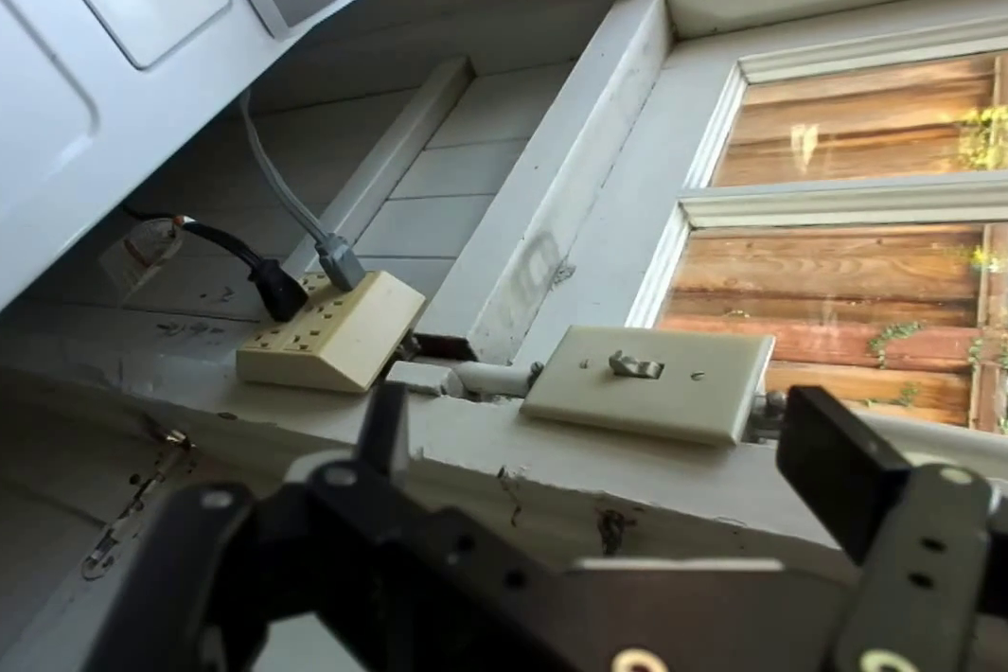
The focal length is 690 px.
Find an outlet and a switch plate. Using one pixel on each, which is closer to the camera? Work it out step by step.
Outlet: at (324, 351), depth ≈ 41.8 cm
Switch plate: at (680, 408), depth ≈ 31.6 cm
Compare the depths: 31.6 < 41.8
Answer: switch plate
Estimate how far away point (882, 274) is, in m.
0.416
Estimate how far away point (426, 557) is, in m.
0.088
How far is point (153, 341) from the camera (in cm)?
68.0
